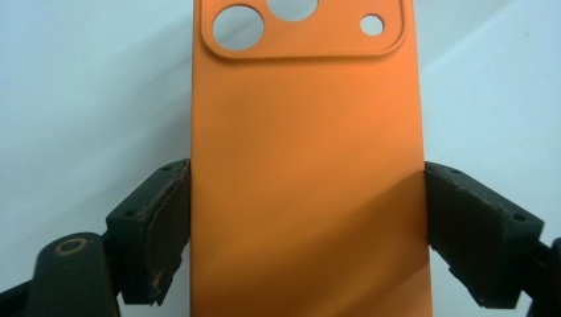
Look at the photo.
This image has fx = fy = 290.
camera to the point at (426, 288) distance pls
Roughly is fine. Approx. 8 centimeters.
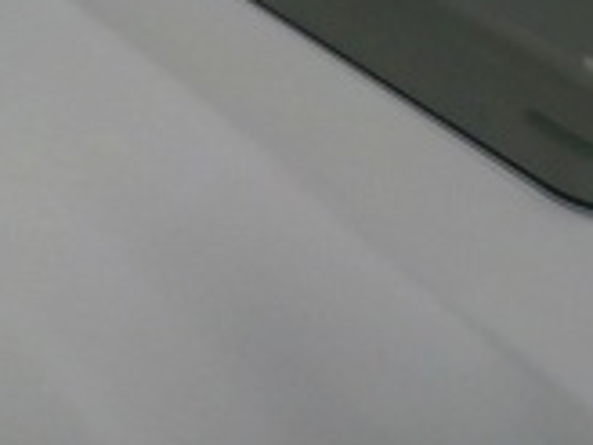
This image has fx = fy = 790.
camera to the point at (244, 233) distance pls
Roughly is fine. Approx. 18 centimeters.
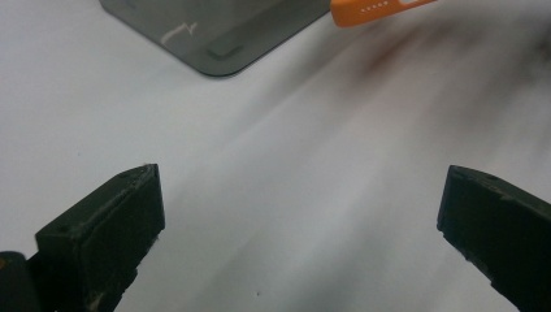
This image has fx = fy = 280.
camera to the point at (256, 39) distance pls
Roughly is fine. Approx. 22 centimeters.
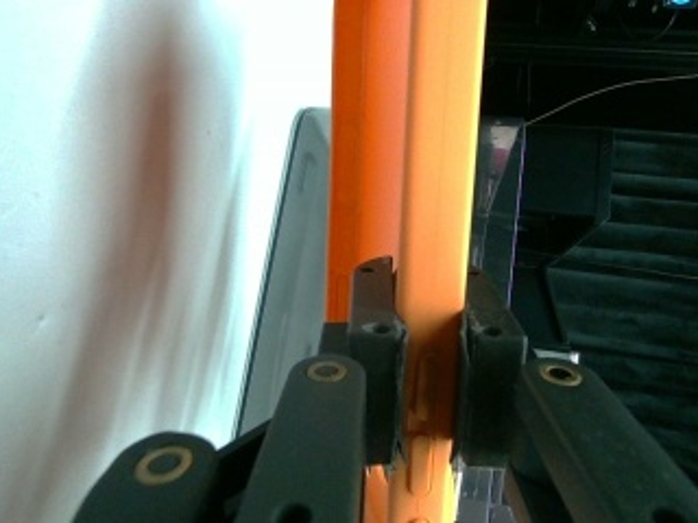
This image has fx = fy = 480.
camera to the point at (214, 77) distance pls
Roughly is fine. Approx. 14 centimeters.
